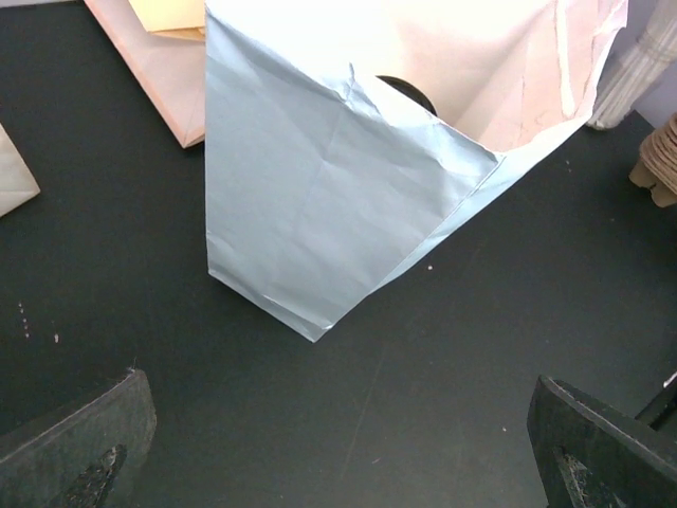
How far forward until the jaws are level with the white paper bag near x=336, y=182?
Close to 0.105 meters.
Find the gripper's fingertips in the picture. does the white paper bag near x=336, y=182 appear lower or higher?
In the picture, the white paper bag near x=336, y=182 appears higher than the gripper's fingertips.
